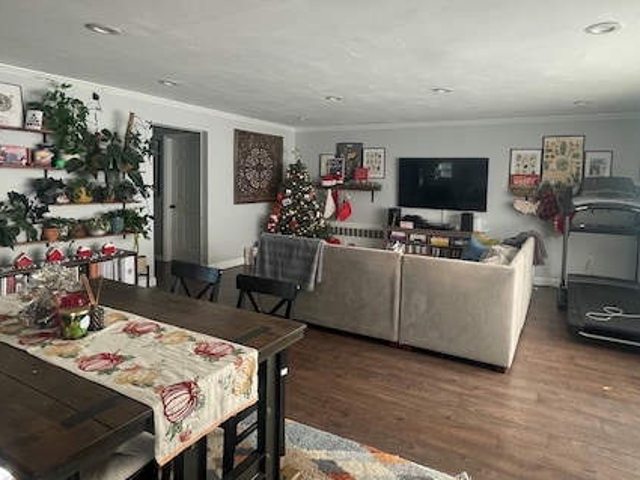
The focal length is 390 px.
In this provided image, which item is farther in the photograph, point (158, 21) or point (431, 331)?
point (431, 331)

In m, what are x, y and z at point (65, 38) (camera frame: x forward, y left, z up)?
(2.77, 1.75, 1.42)

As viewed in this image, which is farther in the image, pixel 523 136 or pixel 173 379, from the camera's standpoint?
pixel 523 136

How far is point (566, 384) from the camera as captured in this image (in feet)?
9.08

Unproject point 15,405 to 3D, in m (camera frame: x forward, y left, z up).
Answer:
(1.29, 0.88, -0.47)

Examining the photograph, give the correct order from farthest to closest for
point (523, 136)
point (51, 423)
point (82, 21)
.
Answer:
point (523, 136) > point (82, 21) > point (51, 423)

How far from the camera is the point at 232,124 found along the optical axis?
237 inches

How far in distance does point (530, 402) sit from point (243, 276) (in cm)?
210

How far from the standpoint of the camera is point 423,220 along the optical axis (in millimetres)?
6175

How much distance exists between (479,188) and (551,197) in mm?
1019

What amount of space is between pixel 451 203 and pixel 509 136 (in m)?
1.32

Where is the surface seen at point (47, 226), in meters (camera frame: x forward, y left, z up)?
(4.04, 2.59, 0.16)

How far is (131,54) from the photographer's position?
3.08 metres

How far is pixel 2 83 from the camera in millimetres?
3653

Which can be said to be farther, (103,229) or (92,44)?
(103,229)

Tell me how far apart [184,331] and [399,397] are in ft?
5.19

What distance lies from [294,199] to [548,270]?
3.98 m

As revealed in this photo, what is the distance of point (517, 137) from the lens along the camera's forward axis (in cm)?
530

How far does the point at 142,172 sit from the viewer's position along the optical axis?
16.1 feet

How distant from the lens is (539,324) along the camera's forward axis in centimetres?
394

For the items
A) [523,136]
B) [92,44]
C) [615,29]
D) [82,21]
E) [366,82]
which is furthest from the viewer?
[523,136]

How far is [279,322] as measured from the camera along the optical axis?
190 cm

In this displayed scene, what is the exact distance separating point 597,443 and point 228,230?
206 inches
